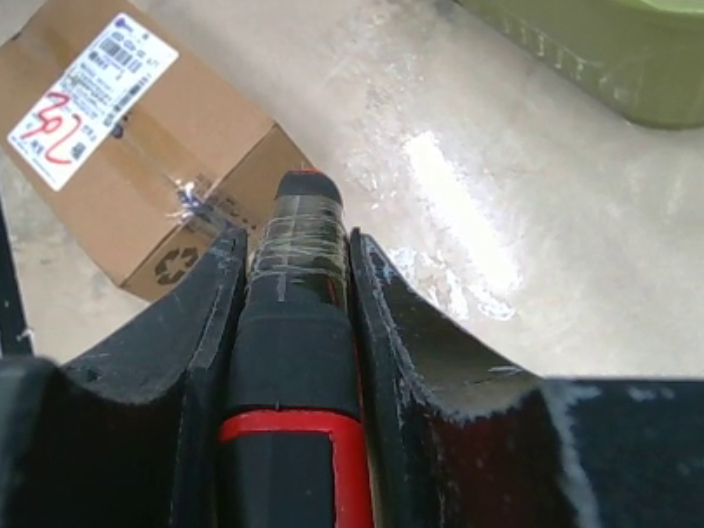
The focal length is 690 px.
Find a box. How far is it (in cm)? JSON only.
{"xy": [143, 148], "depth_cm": 46.2}
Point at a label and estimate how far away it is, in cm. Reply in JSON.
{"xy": [124, 61], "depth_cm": 50.2}
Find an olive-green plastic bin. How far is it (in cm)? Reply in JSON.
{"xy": [673, 61], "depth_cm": 35.4}
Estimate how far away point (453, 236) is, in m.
0.467
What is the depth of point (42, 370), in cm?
4.0
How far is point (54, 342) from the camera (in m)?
0.538
